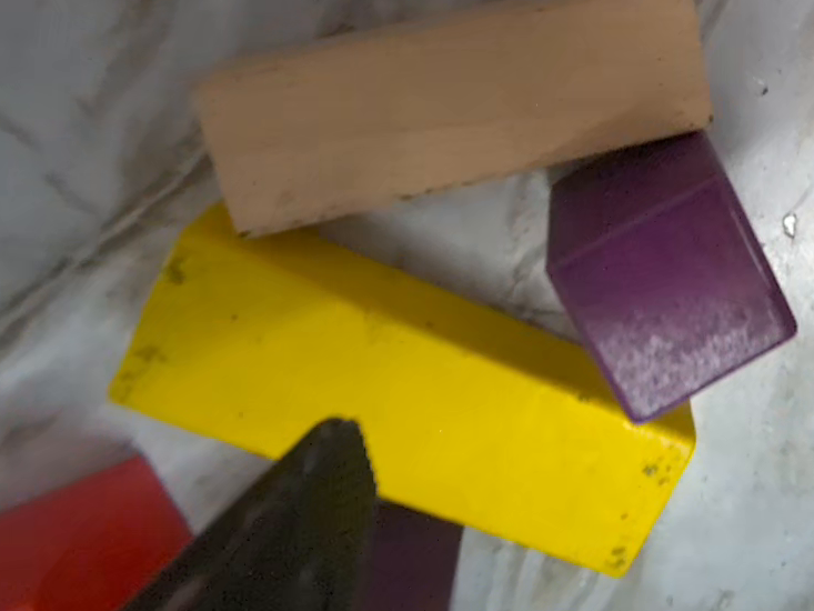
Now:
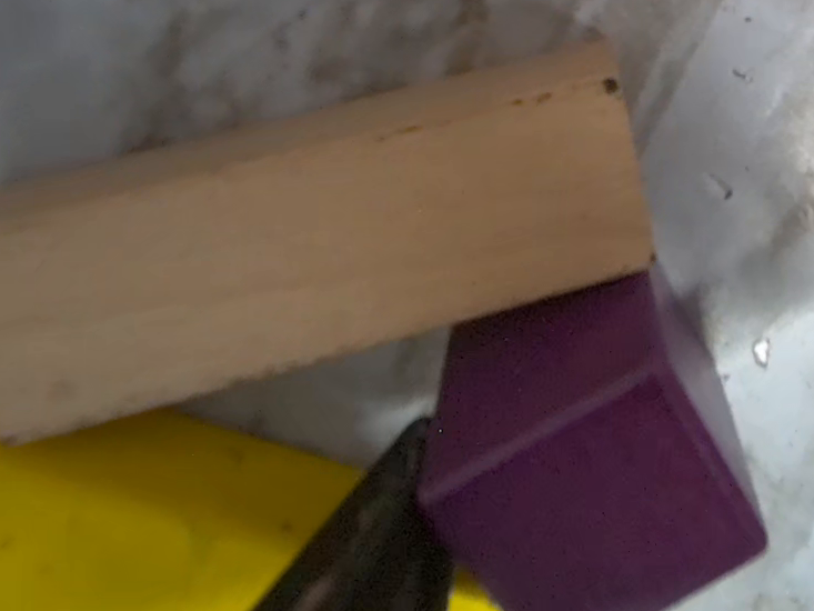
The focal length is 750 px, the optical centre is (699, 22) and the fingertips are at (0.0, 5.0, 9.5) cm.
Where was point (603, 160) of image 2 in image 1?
[677, 40]
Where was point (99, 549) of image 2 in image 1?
[299, 326]
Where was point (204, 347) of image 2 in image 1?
[385, 170]
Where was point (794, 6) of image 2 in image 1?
out of view
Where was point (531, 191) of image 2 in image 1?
[624, 60]
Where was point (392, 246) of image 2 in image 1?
[522, 98]
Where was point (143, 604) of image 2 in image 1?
[326, 377]
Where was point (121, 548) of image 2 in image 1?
[315, 327]
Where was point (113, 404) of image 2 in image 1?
[319, 211]
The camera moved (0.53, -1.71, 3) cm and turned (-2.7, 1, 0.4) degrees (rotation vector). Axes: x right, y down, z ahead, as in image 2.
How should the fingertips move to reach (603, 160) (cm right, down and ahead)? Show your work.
In image 1: (677, 40)
Lens distortion: small
With the camera's turn undone = (677, 40) rotated by (2.7, -1, -0.4) degrees = (664, 5)
Disparity in y = 5 - 160 = -155 px
Pixels from centre = 5 - 22 = -17 px
Depth = (focal length * move down - pixels from centre * move ahead) / disparity = (750 * (-1.71) - (-17) * 3) / (-155) = (-1282.5 - (-51)) / (-155) = -1231.5 / (-155) = 7.9 cm
Right of the camera = (x - centre x) * depth / focal length = (603 - 699) * 7.9 / 750 = -1.0 cm
Down from the camera = (y - centre y) * depth / focal length = (160 - 22) * 7.9 / 750 = 1.5 cm
Offset = (right, down, depth) - fingertips = (-1.0, 1.5, 7.9) - (0.0, 5.0, 9.5) = (-1.0, -3.5, -1.6) cm
Is that point where the fingertips would close? no
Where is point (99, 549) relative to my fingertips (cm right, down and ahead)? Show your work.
In image 1: (299, 326)
Lens distortion: small
With the camera's turn undone = (299, 326) rotated by (2.7, -1, -0.4) degrees = (291, 291)
Disparity in y = 291 - 549 = -258 px
Pixels from centre = 291 - 22 = 269 px
Depth = (focal length * move down - pixels from centre * move ahead) / disparity = (750 * (-1.71) - 269 * 3) / (-258) = (-1282.5 - 807) / (-258) = -2089.5 / (-258) = 8.1 cm
Right of the camera: about -6.5 cm
Down from the camera: about 5.3 cm
Offset = (right, down, depth) - fingertips = (-6.5, 5.3, 8.1) - (0.0, 5.0, 9.5) = (-6.5, 0.3, -1.4) cm
Is that point where the fingertips would close? no
